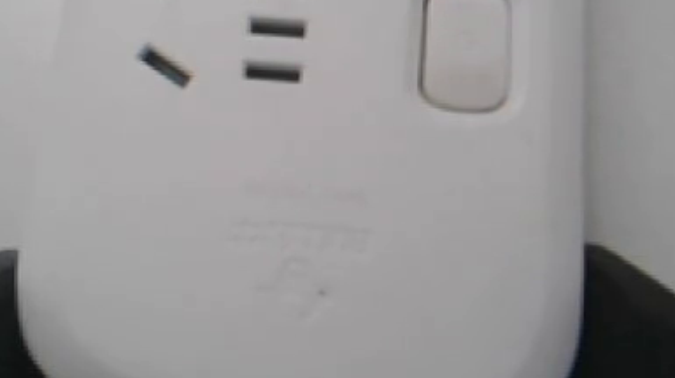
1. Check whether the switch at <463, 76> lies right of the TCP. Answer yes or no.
Yes
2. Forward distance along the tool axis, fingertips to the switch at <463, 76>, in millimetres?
8 millimetres
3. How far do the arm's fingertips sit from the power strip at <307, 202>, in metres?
0.024 metres
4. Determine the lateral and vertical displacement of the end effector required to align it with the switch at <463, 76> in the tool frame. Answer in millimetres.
Right: 21 millimetres, up: 37 millimetres
